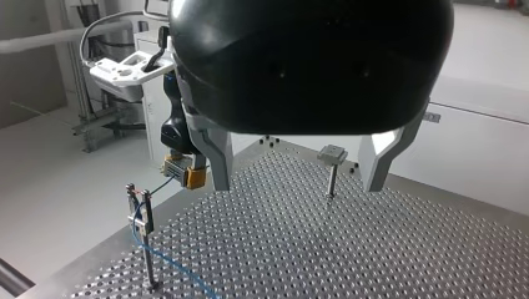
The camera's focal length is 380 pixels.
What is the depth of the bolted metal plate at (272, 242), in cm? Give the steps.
Actual size ≈ 60.1 cm
Edge pixels: (166, 224), (499, 224)
Size in the image = 499 - 166 = 333 px
Depth = focal length * actual size / size in the image = 380 * 60.1 / 333 = 68.6 cm
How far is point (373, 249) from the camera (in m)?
0.628
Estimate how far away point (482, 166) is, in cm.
114.2
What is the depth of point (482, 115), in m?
1.089
